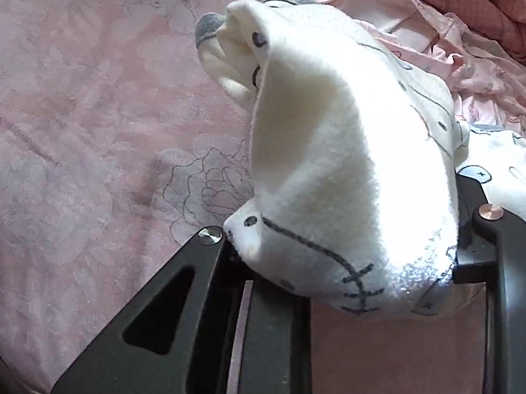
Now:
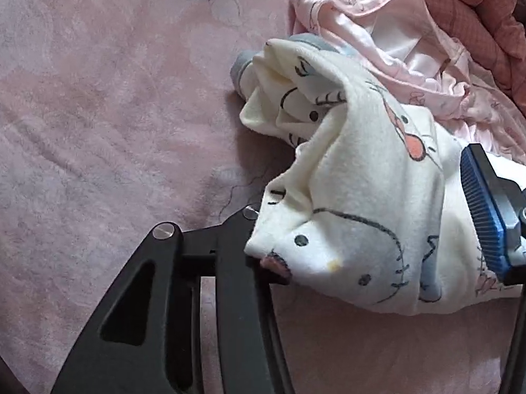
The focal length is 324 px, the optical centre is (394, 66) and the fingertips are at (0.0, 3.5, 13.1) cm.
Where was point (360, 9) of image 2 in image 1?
out of view
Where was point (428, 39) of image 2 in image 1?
[417, 17]
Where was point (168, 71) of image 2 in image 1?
[126, 78]
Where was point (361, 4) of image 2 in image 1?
out of view
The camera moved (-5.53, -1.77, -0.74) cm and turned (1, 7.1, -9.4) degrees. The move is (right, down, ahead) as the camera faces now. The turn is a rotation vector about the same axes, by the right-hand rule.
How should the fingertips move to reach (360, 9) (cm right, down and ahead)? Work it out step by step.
Same point in image 1: out of view, so can't triangulate
Estimated depth ≈ 25.2 cm
Right of the camera = (x - centre x) · depth / focal length = (360 - 394) · 25.2 / 324 = -2.6 cm
Down from the camera = (y - centre y) · depth / focal length = (9 - 66) · 25.2 / 324 = -4.4 cm
From the fingertips = (right, down, depth) - fingertips = (-2.6, -4.4, 25.2) - (0.0, 3.5, 13.1) = (-2.6, -7.9, 12.1) cm
Would the fingertips close on that exact spot? no
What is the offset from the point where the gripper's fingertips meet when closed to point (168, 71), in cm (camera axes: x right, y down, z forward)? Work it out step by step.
Same point in image 1: (126, 78)
Lens distortion: too large to triangulate
Estimated depth ≈ 11.4 cm
Right of the camera ≈ -9.7 cm
Down from the camera ≈ 0.2 cm
From the fingertips = (right, down, depth) - fingertips = (-9.7, 0.2, 11.4) - (0.0, 3.5, 13.1) = (-9.7, -3.3, -1.7) cm
Would the fingertips close on that exact spot? no
